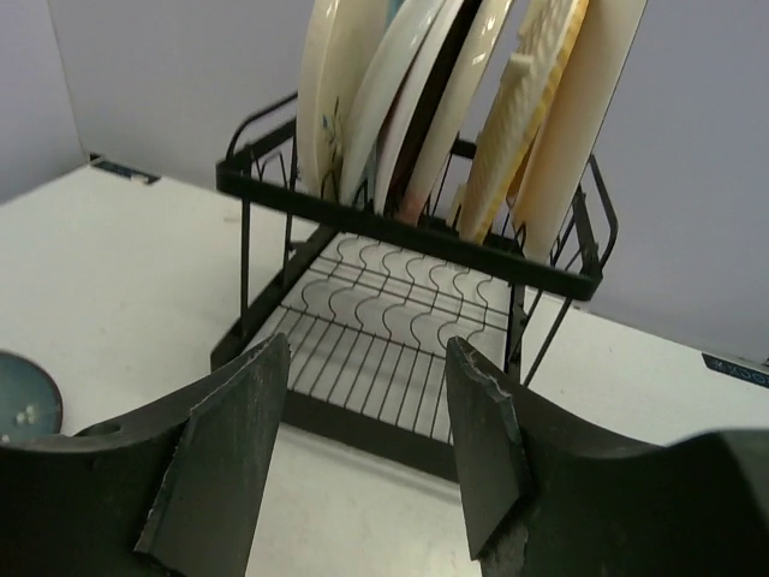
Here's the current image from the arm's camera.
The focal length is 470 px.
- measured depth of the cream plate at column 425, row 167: 27.7 centimetres.
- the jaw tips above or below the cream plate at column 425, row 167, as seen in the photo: Below.
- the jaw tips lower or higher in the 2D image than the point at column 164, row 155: Lower.
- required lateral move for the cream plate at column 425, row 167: Right.
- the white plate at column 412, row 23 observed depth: 25.3 centimetres.
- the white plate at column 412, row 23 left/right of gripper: Right.
